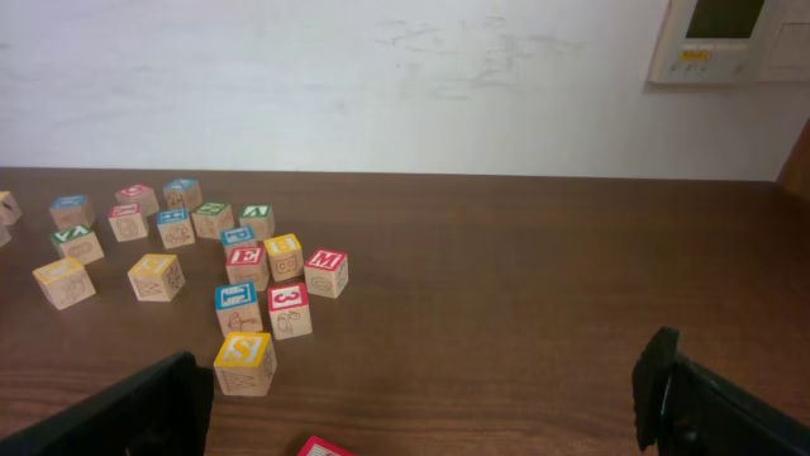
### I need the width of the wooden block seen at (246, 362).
4.2 centimetres

